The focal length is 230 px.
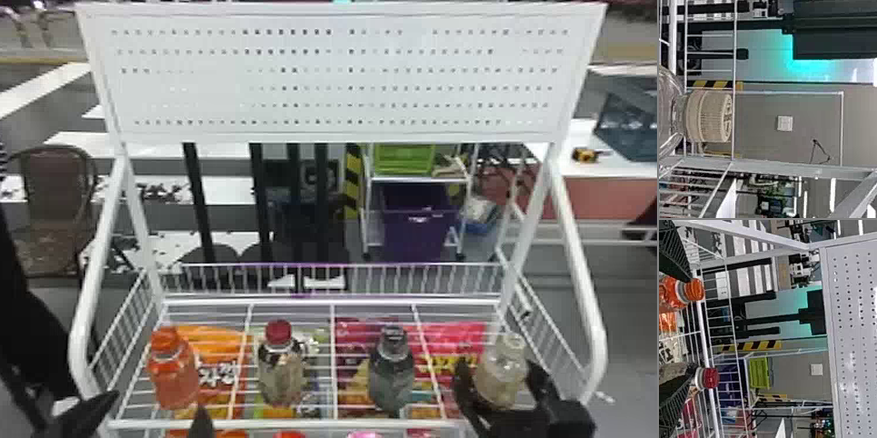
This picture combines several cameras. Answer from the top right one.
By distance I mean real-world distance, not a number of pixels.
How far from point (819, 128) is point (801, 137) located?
0.16 m

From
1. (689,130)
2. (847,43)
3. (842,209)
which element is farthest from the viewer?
(847,43)

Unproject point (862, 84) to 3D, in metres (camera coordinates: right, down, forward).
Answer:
(0.756, -0.203, 2.003)

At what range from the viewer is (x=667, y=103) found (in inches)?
4.94

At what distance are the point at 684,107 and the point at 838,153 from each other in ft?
6.55

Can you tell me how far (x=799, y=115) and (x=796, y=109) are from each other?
0.06m

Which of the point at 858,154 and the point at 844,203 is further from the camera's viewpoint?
the point at 858,154

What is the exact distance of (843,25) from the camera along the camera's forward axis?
1.25 m

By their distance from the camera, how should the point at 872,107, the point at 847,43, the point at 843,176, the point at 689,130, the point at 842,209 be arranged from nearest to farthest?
1. the point at 689,130
2. the point at 842,209
3. the point at 843,176
4. the point at 847,43
5. the point at 872,107

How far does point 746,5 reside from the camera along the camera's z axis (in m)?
1.50

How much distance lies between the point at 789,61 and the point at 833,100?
1.604ft

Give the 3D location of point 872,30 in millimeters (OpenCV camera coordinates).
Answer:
(540, -413, 1288)

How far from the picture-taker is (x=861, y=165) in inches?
78.96

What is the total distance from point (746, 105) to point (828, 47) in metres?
0.93

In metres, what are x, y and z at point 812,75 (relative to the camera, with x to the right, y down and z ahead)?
(0.366, -0.286, 2.049)

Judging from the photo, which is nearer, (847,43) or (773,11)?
(847,43)

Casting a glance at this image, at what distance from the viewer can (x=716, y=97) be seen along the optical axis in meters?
0.13

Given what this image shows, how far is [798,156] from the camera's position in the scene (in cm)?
201.4

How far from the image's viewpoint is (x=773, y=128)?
201.4 cm

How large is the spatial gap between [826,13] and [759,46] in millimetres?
869

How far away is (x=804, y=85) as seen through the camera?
2016mm

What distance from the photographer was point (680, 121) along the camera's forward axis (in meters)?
0.13

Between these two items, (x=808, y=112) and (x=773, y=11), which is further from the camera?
(x=773, y=11)
